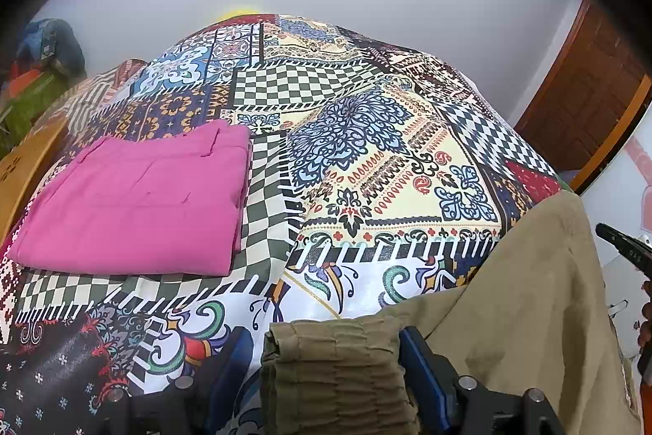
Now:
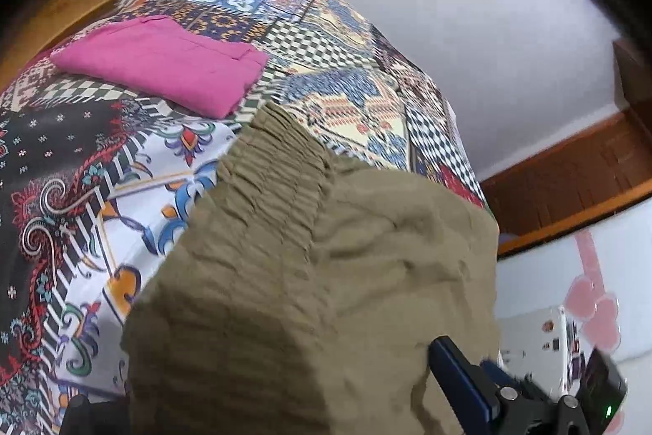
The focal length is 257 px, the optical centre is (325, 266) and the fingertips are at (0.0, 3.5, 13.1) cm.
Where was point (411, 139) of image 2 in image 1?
[474, 157]
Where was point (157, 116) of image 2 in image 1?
[144, 309]
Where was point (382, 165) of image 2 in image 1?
[470, 234]
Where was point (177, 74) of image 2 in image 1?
[144, 235]
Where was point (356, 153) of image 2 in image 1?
[434, 240]
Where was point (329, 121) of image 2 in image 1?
[376, 204]
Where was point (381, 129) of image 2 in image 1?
[442, 168]
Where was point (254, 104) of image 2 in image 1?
[262, 210]
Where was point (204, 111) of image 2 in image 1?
[198, 271]
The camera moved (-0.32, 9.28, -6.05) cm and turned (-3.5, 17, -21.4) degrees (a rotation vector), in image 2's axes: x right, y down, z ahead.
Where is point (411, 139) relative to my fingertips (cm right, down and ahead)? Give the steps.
In image 1: (474, 157)
Lens distortion: too large to triangulate
Depth ≈ 27.2 cm
Right of the camera ≈ 10.5 cm
Down from the camera ≈ -15.5 cm
From the fingertips = (right, down, depth) − fingertips = (10.5, -15.5, 27.2) − (0.0, 3.5, 13.1) = (10.5, -19.0, 14.1) cm
Between the fingers? no
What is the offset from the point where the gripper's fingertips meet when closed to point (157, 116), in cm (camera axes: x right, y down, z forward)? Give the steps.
In image 1: (144, 309)
Lens distortion: too large to triangulate
Depth ≈ 14.7 cm
Right of the camera ≈ -13.5 cm
Down from the camera ≈ -12.0 cm
From the fingertips = (right, down, depth) − fingertips = (-13.5, -12.0, 14.7) − (0.0, 3.5, 13.1) = (-13.5, -15.5, 1.6) cm
Between the fingers? no
